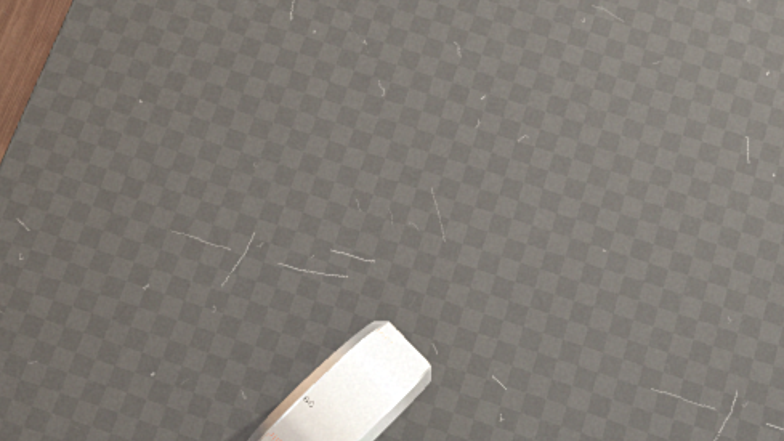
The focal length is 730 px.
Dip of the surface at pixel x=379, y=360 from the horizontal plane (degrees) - 37 deg
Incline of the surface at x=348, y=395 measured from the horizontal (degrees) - 9 deg
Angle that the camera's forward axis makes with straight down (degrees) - 16 deg
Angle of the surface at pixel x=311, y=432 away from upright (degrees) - 73 deg
